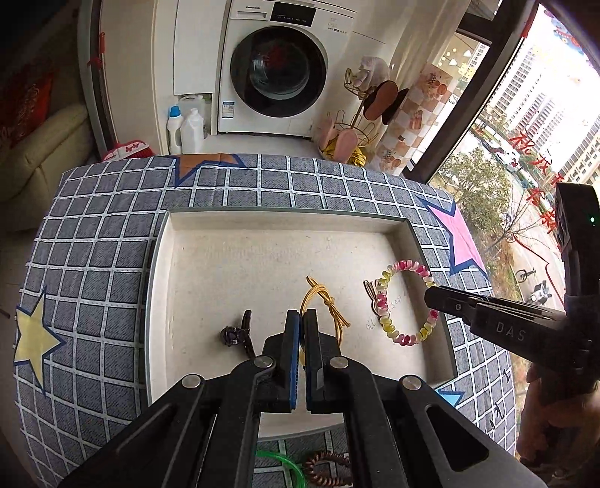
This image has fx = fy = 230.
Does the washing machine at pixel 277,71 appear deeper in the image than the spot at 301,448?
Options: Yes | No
Yes
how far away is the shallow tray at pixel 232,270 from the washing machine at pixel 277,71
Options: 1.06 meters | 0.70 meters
1.06 meters
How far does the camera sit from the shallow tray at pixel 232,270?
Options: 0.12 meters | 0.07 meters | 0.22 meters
0.22 meters
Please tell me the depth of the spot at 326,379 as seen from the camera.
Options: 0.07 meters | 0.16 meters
0.07 meters
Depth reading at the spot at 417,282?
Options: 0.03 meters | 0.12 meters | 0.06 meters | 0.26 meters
0.26 meters
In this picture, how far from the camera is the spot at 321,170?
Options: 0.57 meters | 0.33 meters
0.33 meters
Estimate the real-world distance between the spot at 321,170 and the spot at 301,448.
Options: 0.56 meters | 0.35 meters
0.35 meters
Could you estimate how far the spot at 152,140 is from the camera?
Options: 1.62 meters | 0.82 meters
0.82 meters
